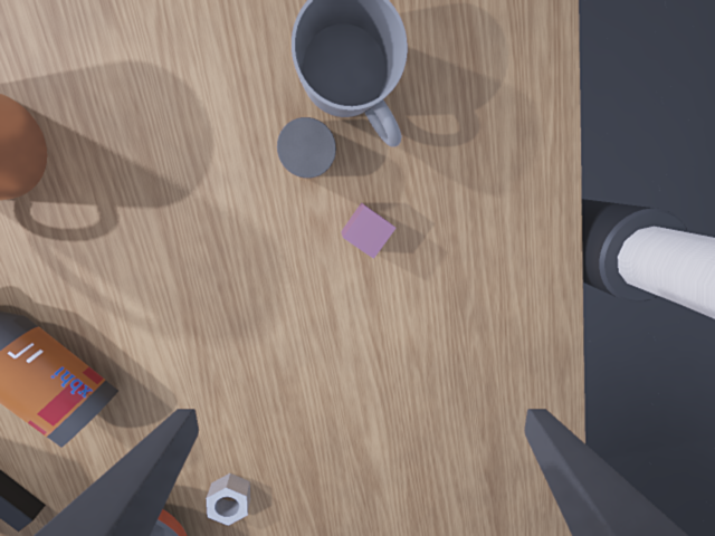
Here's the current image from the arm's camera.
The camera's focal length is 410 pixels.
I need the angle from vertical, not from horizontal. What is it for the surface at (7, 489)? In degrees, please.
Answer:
0
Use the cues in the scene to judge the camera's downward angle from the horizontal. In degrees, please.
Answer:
75
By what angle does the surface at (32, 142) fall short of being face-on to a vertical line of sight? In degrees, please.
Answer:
88
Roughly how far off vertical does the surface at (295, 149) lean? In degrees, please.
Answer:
90
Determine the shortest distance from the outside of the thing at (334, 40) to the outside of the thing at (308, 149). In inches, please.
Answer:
0.4
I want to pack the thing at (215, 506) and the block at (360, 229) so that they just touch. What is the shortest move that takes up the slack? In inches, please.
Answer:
10.6
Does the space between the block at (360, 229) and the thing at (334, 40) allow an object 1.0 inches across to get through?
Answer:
Yes
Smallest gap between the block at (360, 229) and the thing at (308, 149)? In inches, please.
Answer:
1.6
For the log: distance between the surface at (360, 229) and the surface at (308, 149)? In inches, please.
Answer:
3.0
